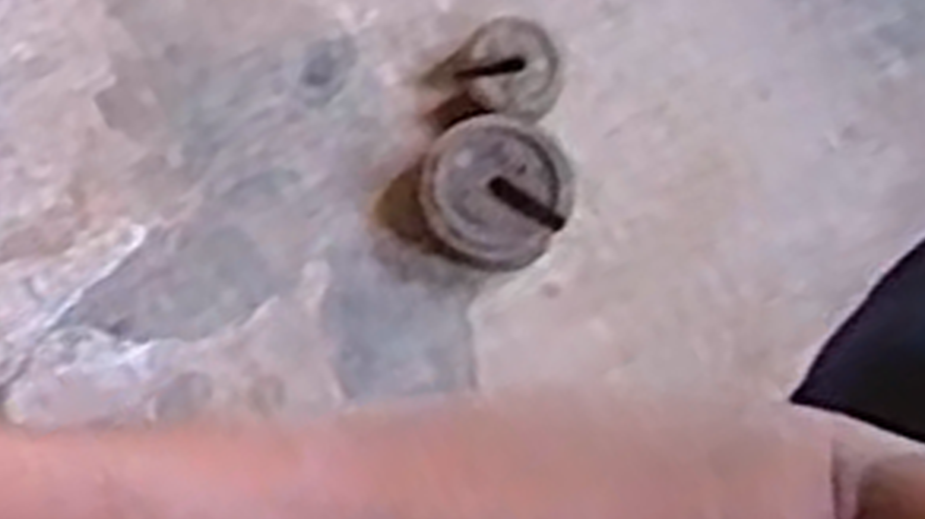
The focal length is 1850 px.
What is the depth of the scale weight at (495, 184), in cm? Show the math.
Edge pixels: (414, 194), (576, 194)
Actual size ≈ 7.3 cm
Size in pixels = 576 - 414 = 162 px
Distance = focal length · actual size / size in pixels = 1850 · 7.3 / 162 = 83.4 cm
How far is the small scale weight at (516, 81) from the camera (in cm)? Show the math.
Edge pixels: (450, 60), (562, 60)
Actual size ≈ 5.2 cm
Size in pixels = 562 - 450 = 112 px
Distance = focal length · actual size / size in pixels = 1850 · 5.2 / 112 = 85.9 cm
